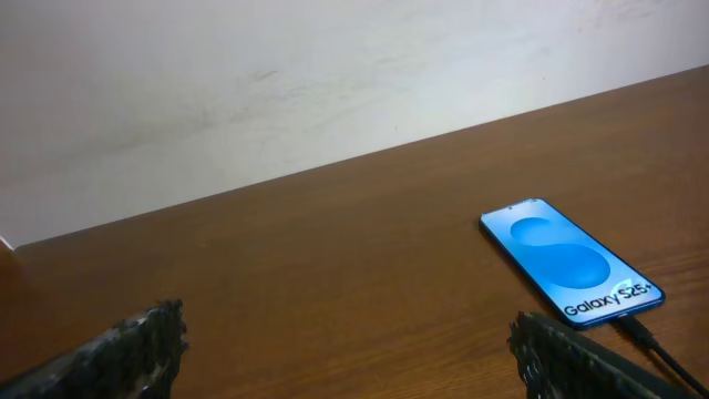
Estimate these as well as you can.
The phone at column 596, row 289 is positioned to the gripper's right.
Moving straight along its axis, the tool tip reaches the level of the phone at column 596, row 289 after 151 mm.
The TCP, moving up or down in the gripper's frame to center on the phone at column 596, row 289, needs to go 115 mm down.
